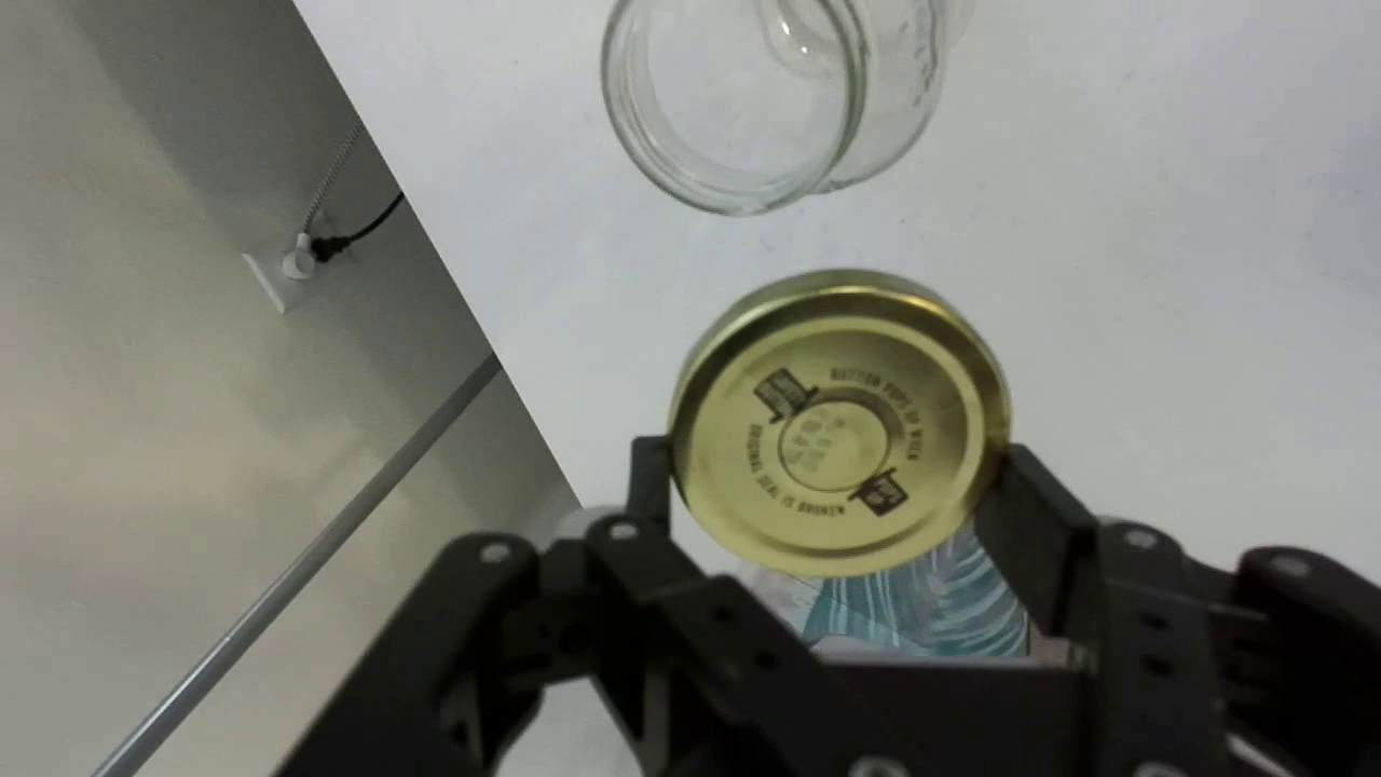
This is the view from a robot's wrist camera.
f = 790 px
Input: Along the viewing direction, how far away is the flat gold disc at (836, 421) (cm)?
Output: 15.2 centimeters
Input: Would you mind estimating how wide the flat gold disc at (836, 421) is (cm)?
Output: 6.5 centimeters
